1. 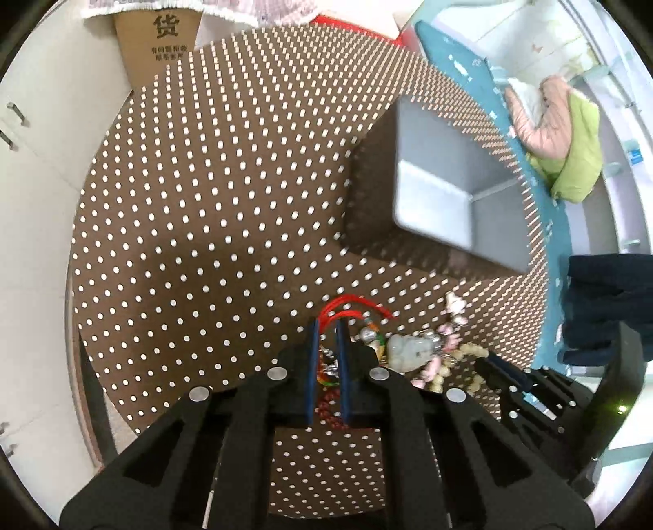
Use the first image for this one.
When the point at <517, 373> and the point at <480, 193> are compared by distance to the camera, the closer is the point at <517, 373>.
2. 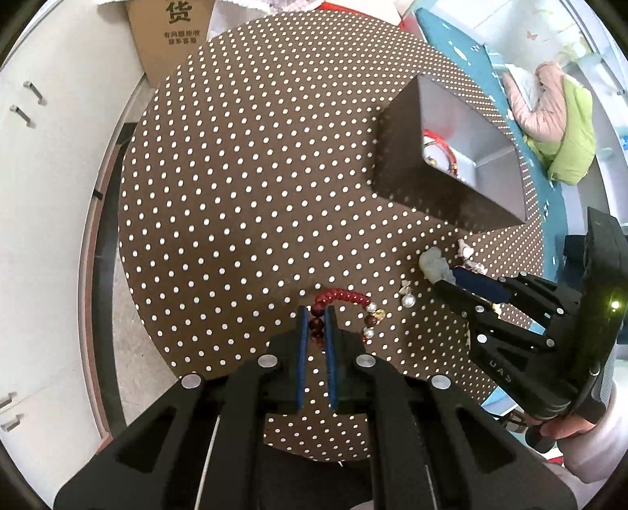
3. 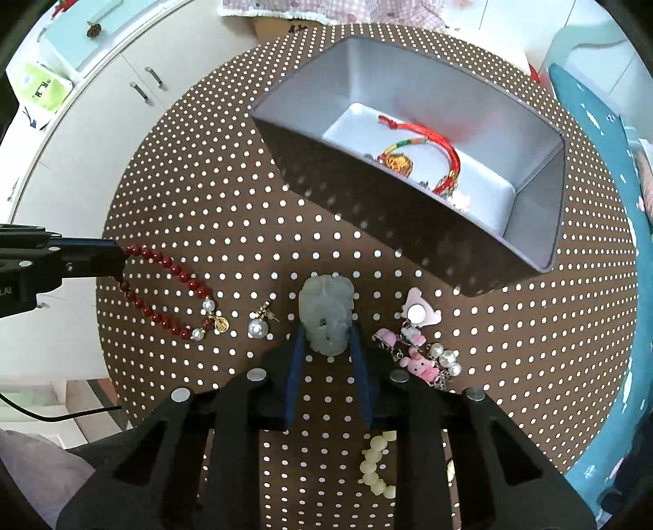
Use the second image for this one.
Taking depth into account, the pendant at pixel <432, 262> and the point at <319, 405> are 15.4 centimetres apart.
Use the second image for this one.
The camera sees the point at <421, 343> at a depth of 20.4 centimetres.
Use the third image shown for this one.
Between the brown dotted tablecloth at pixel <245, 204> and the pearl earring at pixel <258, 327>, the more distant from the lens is the brown dotted tablecloth.
